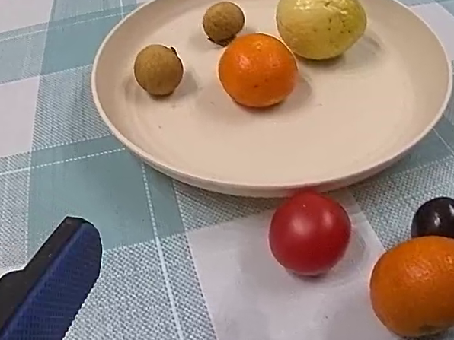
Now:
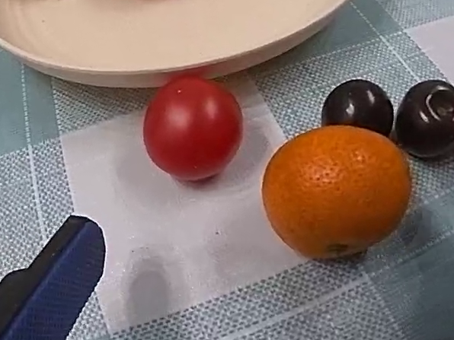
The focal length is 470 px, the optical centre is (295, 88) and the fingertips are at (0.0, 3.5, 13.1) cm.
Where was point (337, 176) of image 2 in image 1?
[434, 275]
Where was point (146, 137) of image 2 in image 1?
[271, 240]
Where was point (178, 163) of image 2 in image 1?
[301, 263]
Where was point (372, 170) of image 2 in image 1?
out of view
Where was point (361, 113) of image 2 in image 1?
[445, 225]
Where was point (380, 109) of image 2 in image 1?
out of view
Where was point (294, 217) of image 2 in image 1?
[398, 306]
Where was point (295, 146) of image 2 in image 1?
[400, 252]
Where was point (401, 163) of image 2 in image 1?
out of view
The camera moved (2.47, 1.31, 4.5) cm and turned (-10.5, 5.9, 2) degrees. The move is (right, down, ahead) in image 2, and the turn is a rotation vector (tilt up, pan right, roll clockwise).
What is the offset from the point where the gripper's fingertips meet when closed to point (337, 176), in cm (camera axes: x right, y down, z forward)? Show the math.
Same point in image 1: (434, 275)
Lens distortion: too large to triangulate
Estimated depth ≈ 13.7 cm
Right of the camera = (x - centre x) · depth / focal length = (337 - 295) · 13.7 / 470 = 1.2 cm
Down from the camera = (y - centre y) · depth / focal length = (176 - 88) · 13.7 / 470 = 2.6 cm
From the fingertips = (right, down, depth) - fingertips = (1.2, 2.6, 13.7) - (0.0, 3.5, 13.1) = (1.2, -0.9, 0.6) cm
If I closed now, would that point be between the fingertips? maybe
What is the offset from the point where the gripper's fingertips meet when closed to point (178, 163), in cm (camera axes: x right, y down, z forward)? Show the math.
Same point in image 1: (301, 263)
Lens distortion: small
With the camera's turn undone = (301, 263) rotated by (10.5, -5.9, -2) degrees = (258, 171)
Parallax in x = 258 - 178 = 80 px
Pixels from centre = 258 - 295 = -37 px
Depth = (focal length · move right - pixels from centre · move ahead) / parallax = (470 · 2.47 - (-37) · 4.5) / 80 = (1160.9 - (-166.5)) / 80 = 1327.4 / 80 = 16.6 cm
Right of the camera ≈ -4.3 cm
Down from the camera ≈ 2.8 cm
From the fingertips = (right, down, depth) - fingertips = (-4.3, 2.8, 16.6) - (0.0, 3.5, 13.1) = (-4.3, -0.7, 3.5) cm
If I closed now, would that point be between the fingertips? no
